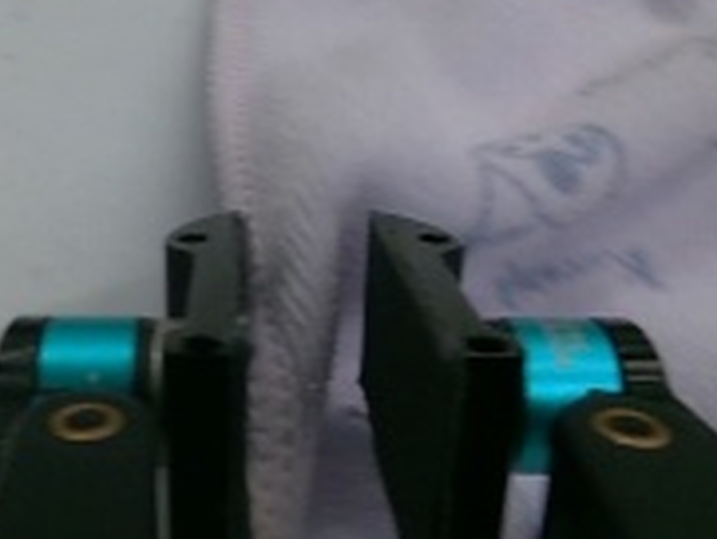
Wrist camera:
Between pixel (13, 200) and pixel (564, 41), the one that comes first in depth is pixel (13, 200).
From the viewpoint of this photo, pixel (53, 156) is 14 cm away.
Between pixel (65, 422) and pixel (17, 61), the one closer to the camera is pixel (65, 422).
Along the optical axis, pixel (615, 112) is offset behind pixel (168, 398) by 7 cm.
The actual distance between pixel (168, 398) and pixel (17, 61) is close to 9 cm.
